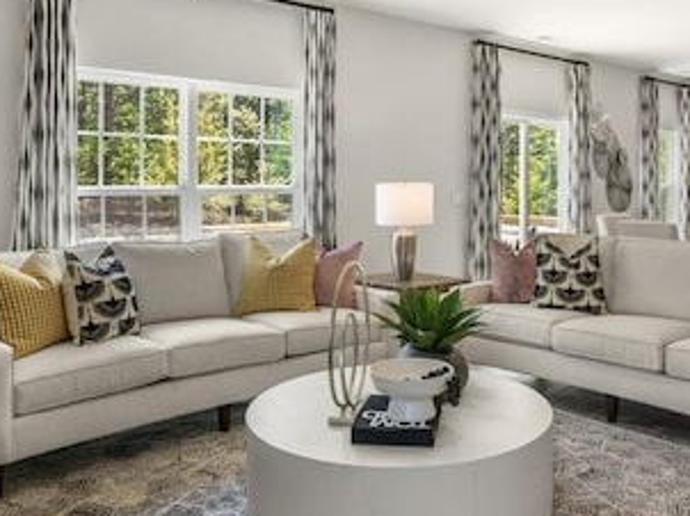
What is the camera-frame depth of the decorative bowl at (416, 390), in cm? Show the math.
Opposite edges: (370, 376), (453, 376)
Actual size across the line of sight ≈ 28.8 cm
Size in pixels = 453 − 370 = 83 px
Focal length ≈ 720 px
Depth = focal length × actual size ÷ size in pixels = 720 × 28.8 ÷ 83 = 249.8 cm
